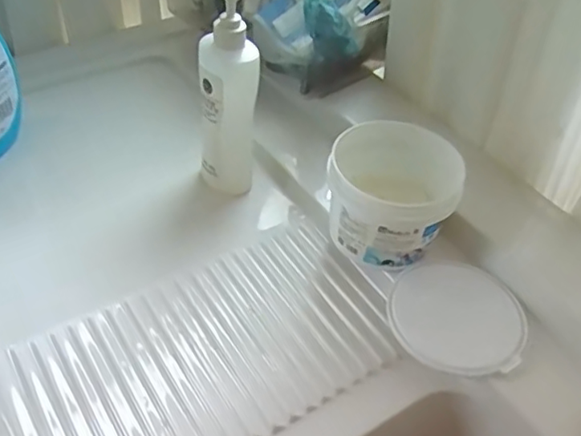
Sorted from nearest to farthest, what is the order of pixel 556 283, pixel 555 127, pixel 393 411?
pixel 393 411 < pixel 555 127 < pixel 556 283

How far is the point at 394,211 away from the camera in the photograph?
1.772 feet

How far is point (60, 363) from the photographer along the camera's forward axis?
0.548m

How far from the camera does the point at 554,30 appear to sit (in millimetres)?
531

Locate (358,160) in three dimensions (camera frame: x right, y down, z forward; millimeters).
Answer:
(71, -60, 630)

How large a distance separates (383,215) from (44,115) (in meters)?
0.578

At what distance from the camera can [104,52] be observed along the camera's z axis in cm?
88.2

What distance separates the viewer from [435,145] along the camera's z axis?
1.892 ft

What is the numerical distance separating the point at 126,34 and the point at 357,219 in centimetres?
55.6

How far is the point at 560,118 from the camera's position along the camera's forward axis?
0.578 metres

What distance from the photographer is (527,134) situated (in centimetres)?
62.1

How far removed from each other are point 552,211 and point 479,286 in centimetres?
15.0

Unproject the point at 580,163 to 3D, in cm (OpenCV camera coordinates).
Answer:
(28.5, -5.4, 58.8)

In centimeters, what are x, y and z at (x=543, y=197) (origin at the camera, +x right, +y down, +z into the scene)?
(27.4, -2.2, 64.8)

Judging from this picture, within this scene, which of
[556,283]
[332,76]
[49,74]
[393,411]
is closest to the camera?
[393,411]

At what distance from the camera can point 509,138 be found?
2.131 ft

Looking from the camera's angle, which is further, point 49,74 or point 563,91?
point 49,74

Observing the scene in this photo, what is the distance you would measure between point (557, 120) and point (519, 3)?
118mm

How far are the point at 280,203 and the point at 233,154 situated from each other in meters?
0.107

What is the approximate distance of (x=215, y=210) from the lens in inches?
27.92

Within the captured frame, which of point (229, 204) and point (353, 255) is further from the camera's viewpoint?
point (229, 204)

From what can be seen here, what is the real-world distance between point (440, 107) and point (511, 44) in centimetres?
14.3

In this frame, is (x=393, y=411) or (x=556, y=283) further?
(x=556, y=283)
